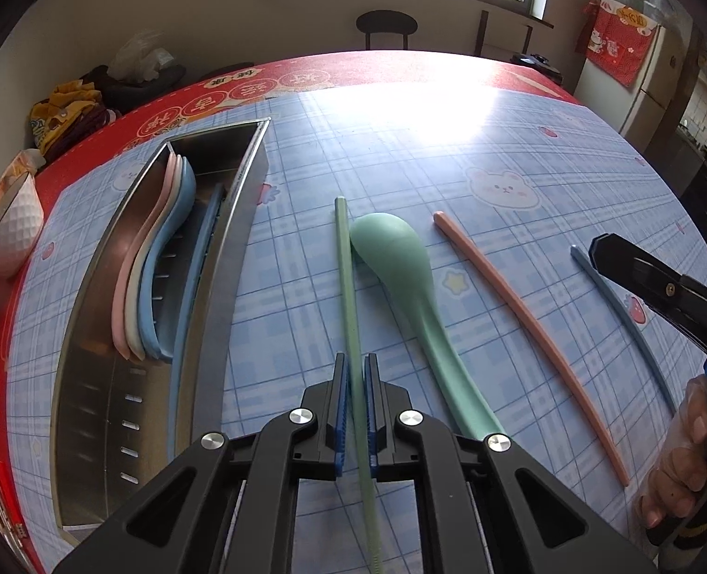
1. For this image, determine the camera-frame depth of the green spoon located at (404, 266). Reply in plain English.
About 14.2 centimeters from the camera.
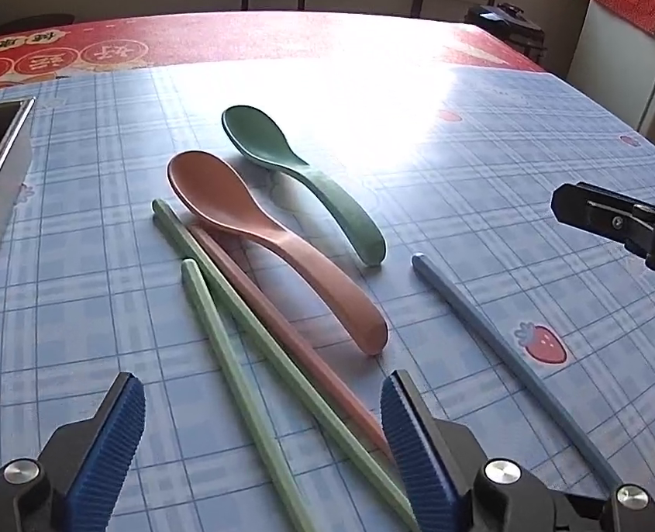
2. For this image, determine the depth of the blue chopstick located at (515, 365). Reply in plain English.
About 20.4 centimeters from the camera.
